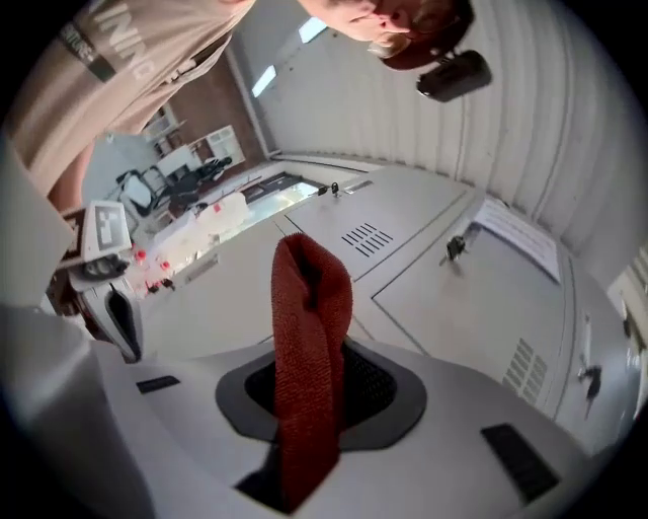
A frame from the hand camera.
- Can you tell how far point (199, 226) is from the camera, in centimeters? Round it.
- It's roughly 115 cm from the lens.
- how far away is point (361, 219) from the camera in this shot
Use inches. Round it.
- Close to 11 in.
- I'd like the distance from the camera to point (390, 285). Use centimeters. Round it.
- Somewhere near 18 cm.
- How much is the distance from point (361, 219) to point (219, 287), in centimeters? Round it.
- About 29 cm, straight-line.
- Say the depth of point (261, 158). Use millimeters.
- It's 3988 mm away.
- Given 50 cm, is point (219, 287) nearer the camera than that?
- Yes
